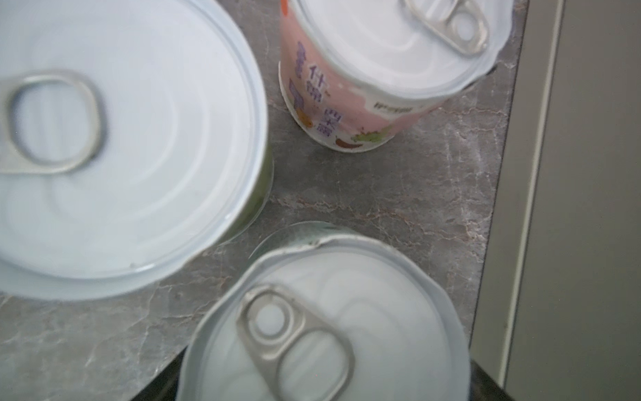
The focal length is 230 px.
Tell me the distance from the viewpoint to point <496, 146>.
14.2 centimetres
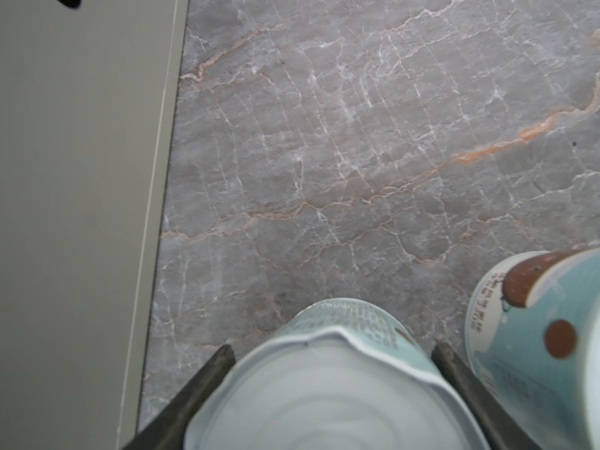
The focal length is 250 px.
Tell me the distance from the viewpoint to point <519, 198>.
11.1 centimetres
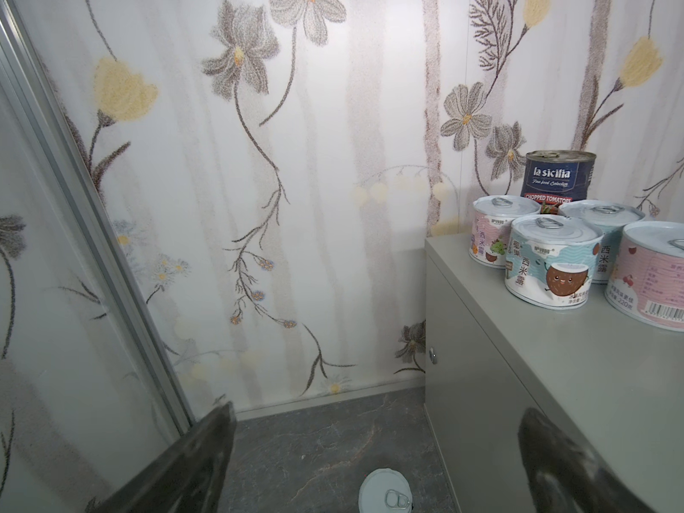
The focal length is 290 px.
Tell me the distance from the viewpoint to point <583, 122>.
48.0 centimetres
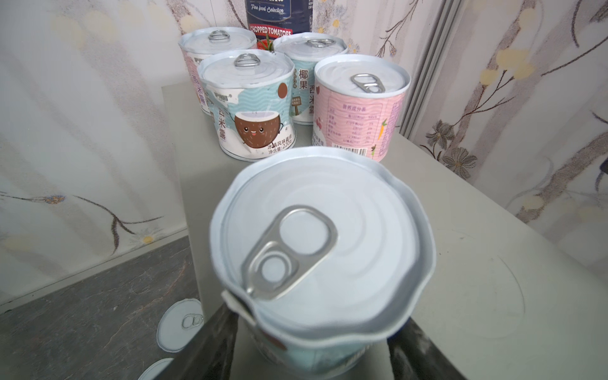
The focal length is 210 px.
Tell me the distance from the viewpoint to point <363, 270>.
6.6 centimetres
